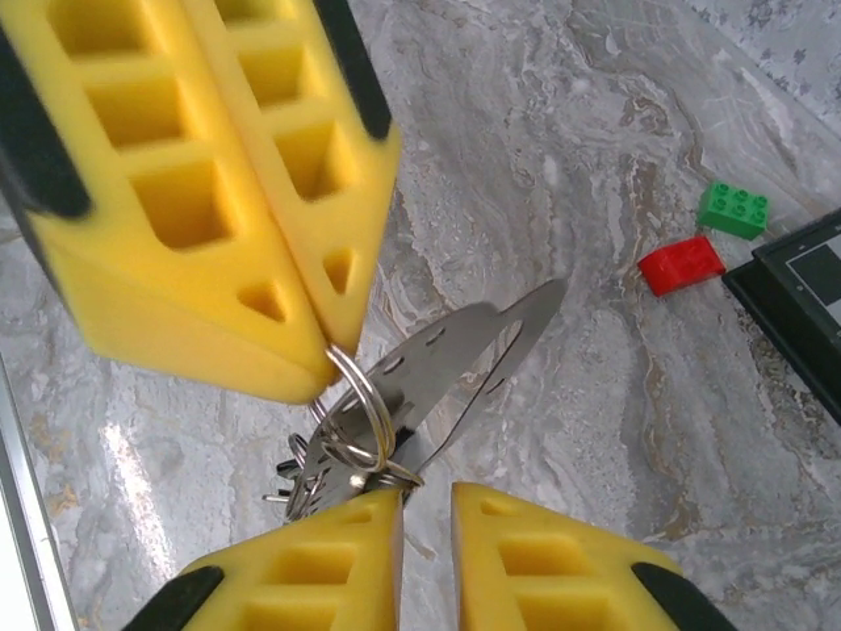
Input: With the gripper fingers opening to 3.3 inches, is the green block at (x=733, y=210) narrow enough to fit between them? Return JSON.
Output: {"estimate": true}
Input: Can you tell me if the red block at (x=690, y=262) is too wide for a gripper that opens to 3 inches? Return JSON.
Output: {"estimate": false}
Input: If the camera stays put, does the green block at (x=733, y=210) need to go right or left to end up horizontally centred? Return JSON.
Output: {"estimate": "left"}
